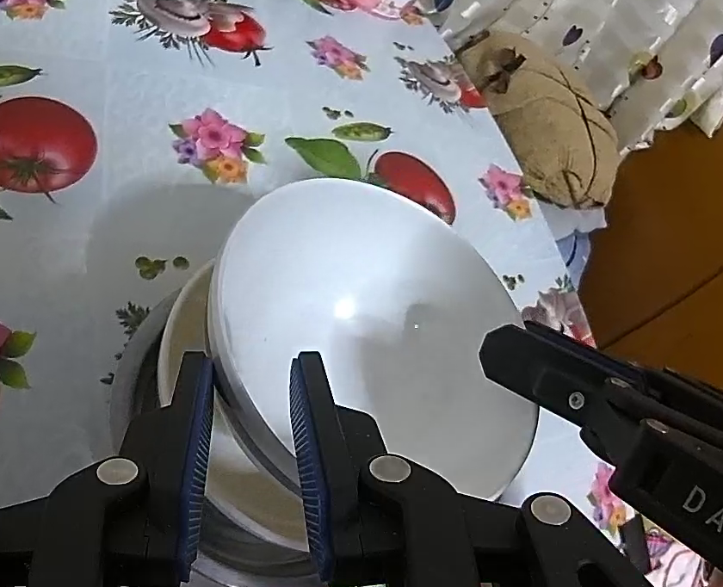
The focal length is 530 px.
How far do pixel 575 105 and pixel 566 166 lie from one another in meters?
0.12

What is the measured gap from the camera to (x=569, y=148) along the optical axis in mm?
658

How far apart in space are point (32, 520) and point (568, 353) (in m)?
0.15

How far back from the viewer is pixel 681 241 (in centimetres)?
89.4

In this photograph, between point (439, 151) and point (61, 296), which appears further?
point (439, 151)

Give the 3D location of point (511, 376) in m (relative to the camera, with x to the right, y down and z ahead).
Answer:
(0.048, 0.027, 0.163)

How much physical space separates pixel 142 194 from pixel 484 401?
18.6 centimetres

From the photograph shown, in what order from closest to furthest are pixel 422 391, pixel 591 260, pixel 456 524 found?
pixel 456 524, pixel 422 391, pixel 591 260

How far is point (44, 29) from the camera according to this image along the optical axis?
0.837 feet

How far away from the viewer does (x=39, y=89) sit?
0.24 meters

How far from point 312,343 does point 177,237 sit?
111mm

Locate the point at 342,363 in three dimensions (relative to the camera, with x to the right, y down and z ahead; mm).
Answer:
(-6, 24, 179)

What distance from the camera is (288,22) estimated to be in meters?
0.39

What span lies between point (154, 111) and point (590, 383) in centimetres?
26.0

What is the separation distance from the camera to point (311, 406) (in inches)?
3.93

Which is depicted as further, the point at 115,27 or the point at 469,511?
the point at 115,27

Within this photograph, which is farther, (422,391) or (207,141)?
(207,141)

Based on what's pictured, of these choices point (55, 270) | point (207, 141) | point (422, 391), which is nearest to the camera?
point (422, 391)

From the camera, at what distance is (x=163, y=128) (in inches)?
10.65

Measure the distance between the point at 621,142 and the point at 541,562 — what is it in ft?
3.27

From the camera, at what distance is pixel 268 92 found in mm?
332

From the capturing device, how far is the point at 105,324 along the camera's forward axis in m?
0.21

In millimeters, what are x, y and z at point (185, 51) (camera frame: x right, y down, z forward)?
(-113, -161, 311)
